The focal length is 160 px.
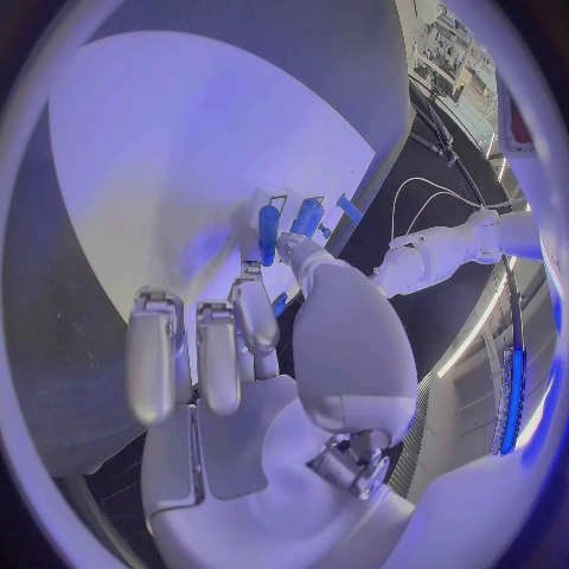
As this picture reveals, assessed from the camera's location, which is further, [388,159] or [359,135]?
[388,159]

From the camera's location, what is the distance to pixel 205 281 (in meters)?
0.13

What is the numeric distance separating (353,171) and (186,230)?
0.25m

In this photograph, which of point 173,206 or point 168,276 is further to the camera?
point 168,276

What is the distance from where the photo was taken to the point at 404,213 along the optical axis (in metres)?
0.50

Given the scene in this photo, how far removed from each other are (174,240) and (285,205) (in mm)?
101

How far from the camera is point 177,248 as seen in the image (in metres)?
0.09

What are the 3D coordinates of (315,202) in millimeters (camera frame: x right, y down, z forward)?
(36, -63, 146)

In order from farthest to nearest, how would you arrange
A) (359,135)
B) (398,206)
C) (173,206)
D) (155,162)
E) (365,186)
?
(398,206)
(365,186)
(359,135)
(173,206)
(155,162)

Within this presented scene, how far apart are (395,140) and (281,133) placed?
0.44 m

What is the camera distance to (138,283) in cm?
7.7

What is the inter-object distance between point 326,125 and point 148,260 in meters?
0.16

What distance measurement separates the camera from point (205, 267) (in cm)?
11.9

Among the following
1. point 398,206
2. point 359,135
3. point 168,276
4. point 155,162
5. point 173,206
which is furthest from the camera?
point 398,206

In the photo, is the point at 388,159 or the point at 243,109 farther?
the point at 388,159

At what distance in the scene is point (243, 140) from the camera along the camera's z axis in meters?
0.08

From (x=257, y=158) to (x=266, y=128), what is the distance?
1.7 cm

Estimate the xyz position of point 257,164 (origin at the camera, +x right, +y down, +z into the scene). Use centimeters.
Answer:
(-1.4, -6.4, 9.5)

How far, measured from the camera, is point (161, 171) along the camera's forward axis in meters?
0.06

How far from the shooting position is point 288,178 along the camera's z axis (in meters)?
0.13

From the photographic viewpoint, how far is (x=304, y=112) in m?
0.09

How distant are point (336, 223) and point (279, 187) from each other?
23.0 cm

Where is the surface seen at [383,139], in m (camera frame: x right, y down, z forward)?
(0.213, -0.235, 0.232)
